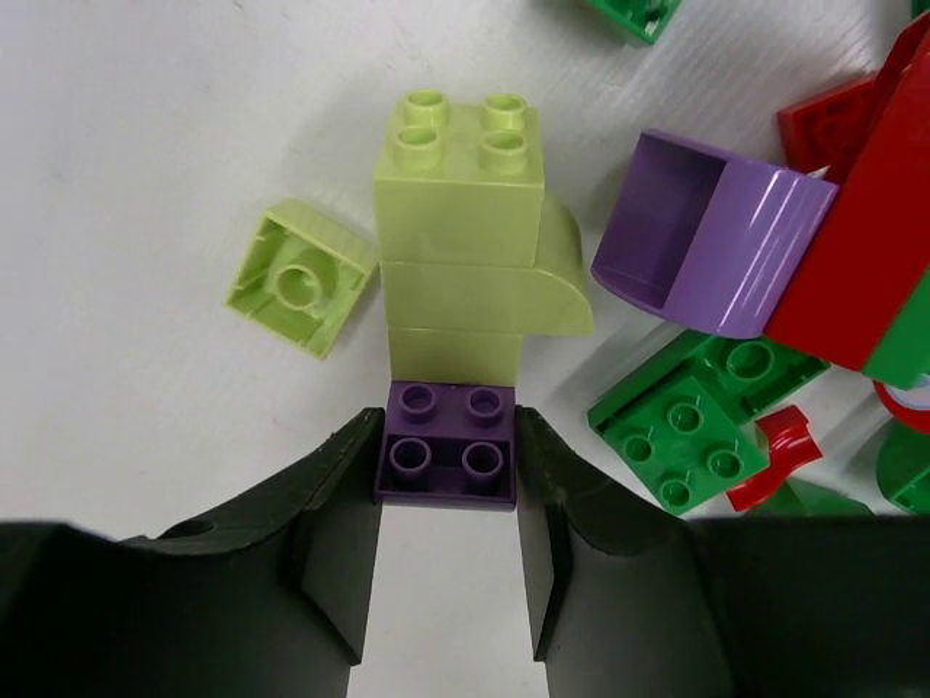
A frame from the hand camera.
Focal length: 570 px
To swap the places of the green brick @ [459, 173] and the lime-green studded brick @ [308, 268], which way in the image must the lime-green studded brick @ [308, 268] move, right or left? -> Right.
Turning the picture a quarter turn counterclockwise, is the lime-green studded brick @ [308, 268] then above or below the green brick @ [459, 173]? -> Below.
